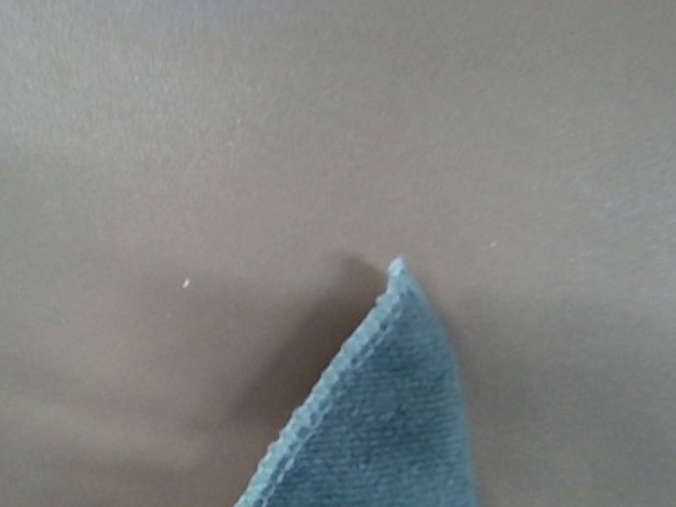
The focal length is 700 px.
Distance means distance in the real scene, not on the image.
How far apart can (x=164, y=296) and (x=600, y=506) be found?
127 mm

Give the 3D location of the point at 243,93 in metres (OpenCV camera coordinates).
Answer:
(-0.023, -0.039, 0.172)

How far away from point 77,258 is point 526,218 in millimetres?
112

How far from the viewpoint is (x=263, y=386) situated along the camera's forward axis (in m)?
0.177

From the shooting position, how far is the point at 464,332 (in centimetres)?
18.0

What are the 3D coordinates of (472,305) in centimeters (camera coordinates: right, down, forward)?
(3.4, 1.3, 18.0)

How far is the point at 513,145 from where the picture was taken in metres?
0.178

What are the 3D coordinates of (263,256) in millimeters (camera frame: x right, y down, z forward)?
(-19, 1, 175)

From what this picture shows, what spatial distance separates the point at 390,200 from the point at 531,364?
56mm

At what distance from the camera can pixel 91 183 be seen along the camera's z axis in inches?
6.71

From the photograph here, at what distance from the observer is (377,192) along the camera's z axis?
0.578 ft

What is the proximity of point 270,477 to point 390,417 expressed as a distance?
1.23 inches

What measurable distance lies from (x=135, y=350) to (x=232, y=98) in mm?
67

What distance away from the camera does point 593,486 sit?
0.186m

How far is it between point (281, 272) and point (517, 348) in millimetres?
63

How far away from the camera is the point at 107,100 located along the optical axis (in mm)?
170

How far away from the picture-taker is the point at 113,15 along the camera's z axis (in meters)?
0.168

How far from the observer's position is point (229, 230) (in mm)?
174
